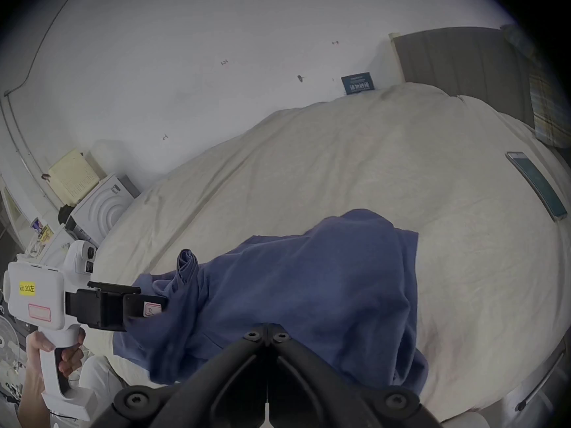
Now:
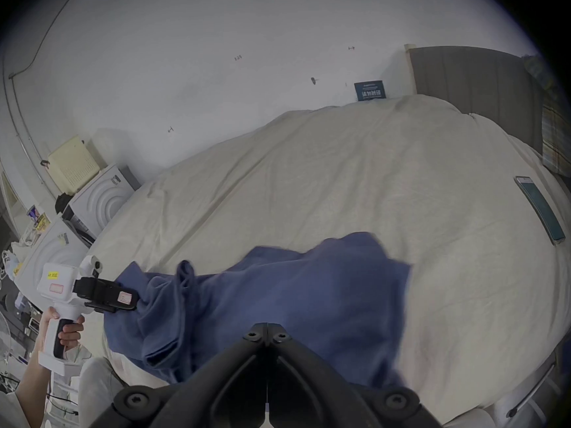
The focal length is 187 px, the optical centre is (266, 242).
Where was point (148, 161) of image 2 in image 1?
[145, 168]
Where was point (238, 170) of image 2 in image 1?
[224, 171]
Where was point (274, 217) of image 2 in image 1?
[250, 213]
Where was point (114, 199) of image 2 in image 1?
[115, 208]
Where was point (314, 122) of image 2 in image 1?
[299, 119]
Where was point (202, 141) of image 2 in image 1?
[196, 146]
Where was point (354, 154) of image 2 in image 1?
[331, 145]
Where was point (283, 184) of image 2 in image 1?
[261, 181]
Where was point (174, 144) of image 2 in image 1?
[169, 151]
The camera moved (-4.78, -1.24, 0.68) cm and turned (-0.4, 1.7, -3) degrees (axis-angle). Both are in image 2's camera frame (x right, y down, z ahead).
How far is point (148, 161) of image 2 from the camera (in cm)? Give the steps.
Same point in image 1: (145, 168)
Lens distortion: too large to triangulate
Estimated depth ≈ 126.5 cm
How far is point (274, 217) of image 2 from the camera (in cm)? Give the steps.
Same point in image 1: (250, 213)
Lens distortion: small
Without the rotation = (250, 213) rotated by (0.4, -1.7, 3) degrees = (246, 211)
Shift in x = 246 − 274 = -28 px
Pixels from centre = 246 − 266 = -20 px
Depth = (focal length × move right − pixels from centre × move ahead) / shift = (187 × (-4.78) − (-20) × 0.68) / (-28) = (-893.86 − (-13.6)) / (-28) = -880.26 / (-28) = 31.4 cm
